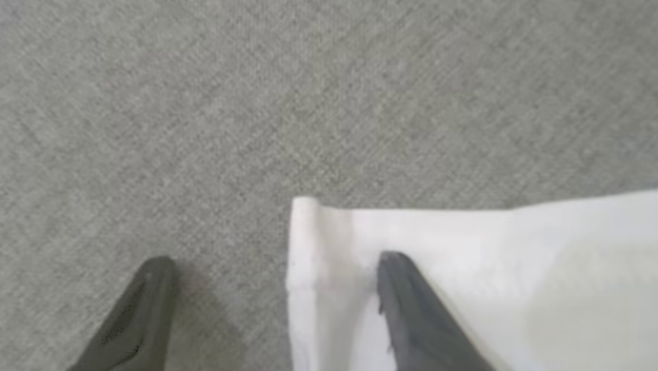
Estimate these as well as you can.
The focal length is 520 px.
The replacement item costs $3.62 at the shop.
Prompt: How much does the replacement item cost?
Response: $3.62

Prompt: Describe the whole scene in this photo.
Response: A white cloth lies on a grey, textured surface that looks like woven fabric. Two dark gripper fingers reach in from the bottom edge, one over the grey surface and the other over the cloth. The picture is slightly blurry.

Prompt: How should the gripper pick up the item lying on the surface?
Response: Pinch its edge and lift gently

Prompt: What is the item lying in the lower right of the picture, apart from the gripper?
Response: A white cloth

Prompt: What's the camera depth reading for pixel (x=612, y=86)? No need to be exact. Don't use digits.
Response: Ten centimetres

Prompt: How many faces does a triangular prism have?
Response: Five

